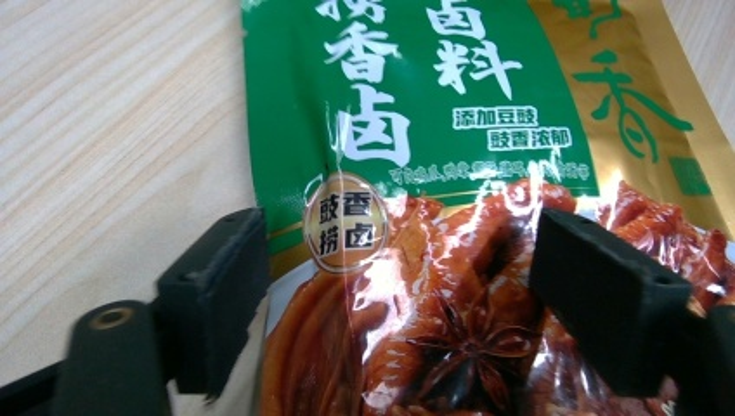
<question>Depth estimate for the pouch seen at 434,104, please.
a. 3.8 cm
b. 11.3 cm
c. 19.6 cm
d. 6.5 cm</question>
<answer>b</answer>
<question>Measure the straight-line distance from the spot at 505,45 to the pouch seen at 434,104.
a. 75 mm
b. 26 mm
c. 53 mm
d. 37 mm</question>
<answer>d</answer>
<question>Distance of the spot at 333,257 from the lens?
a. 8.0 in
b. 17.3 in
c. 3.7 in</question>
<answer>c</answer>
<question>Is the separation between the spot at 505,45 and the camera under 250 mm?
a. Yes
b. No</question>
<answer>a</answer>
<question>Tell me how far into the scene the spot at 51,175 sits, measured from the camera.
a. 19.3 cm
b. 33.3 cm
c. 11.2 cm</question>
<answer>c</answer>
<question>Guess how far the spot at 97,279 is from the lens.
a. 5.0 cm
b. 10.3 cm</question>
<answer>b</answer>
